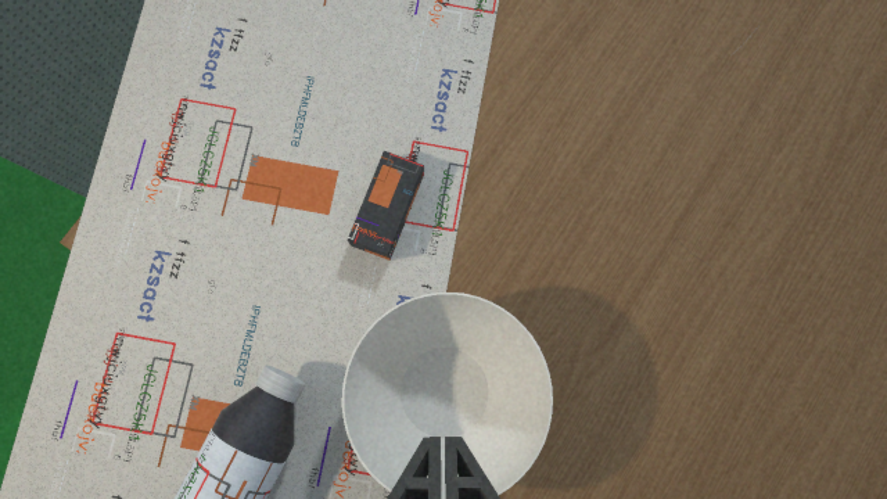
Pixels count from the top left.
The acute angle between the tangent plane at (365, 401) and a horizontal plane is 60 deg.
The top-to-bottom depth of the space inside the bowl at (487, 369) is 0.06 m.
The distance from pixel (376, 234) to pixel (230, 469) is 0.18 m.
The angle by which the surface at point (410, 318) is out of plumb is 26 deg.
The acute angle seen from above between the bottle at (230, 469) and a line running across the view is 64 deg.
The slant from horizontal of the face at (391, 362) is 48 deg.
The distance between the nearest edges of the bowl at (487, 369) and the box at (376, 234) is 0.05 m.
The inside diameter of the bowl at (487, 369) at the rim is 0.13 m.
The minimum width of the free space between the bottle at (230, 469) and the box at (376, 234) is 0.10 m.
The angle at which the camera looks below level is 80 deg.
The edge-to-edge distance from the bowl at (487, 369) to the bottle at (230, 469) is 0.04 m.
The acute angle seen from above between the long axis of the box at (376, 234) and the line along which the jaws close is 69 deg.
